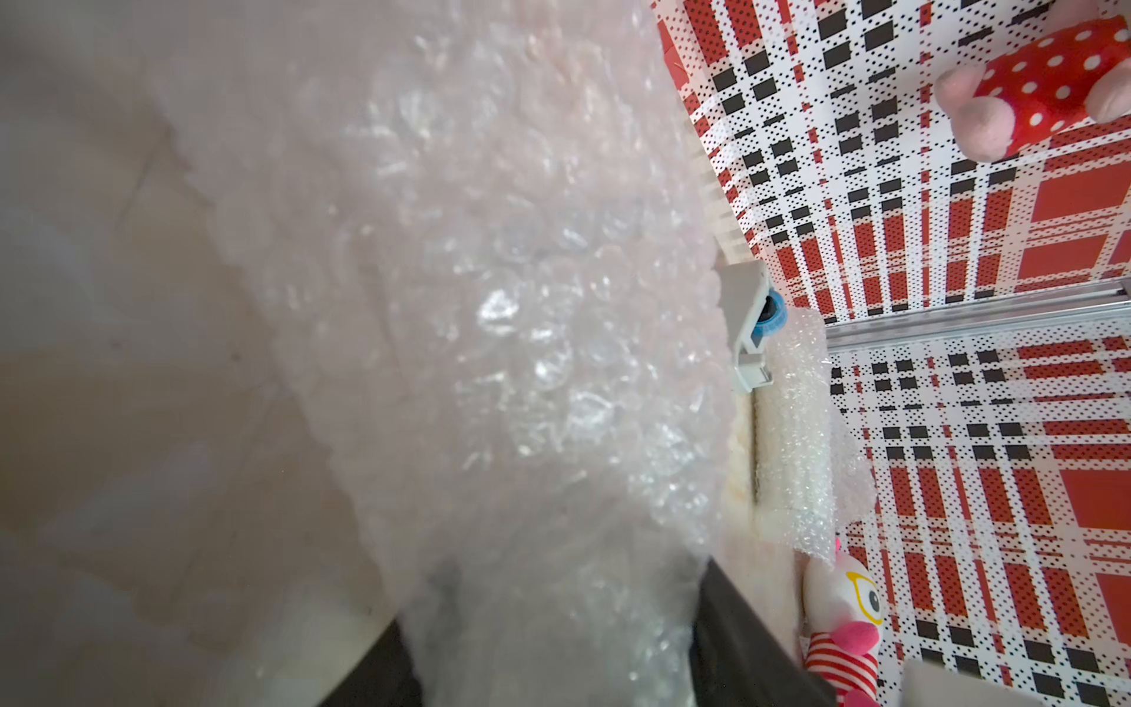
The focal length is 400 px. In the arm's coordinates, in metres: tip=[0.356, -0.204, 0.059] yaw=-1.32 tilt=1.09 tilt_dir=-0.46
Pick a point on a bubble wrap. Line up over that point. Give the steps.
Bubble wrap: pixel (814, 475)
Spot straight below the gripper: (448, 549)
Error right in the image ≈ 0.383 m
Error up in the image ≈ 0.015 m
Image right, in the arm's axes = (cos(yaw), sin(yaw)) = (cos(-1.32), sin(-1.32)) = (0.248, -0.969)
Image up, in the arm's axes = (-sin(yaw), cos(yaw)) = (0.969, 0.248)
Move = error right × image right + error up × image up = 0.383 × (0.248, -0.969) + 0.015 × (0.969, 0.248) = (0.110, -0.367) m
Target = tip + move = (0.356, -0.204) + (0.110, -0.367) = (0.466, -0.571) m
Length of the move = √(0.110² + (-0.367)²) = 0.383 m
Already lined up (within 0.02 m)? 0.383 ≥ 0.02, so no
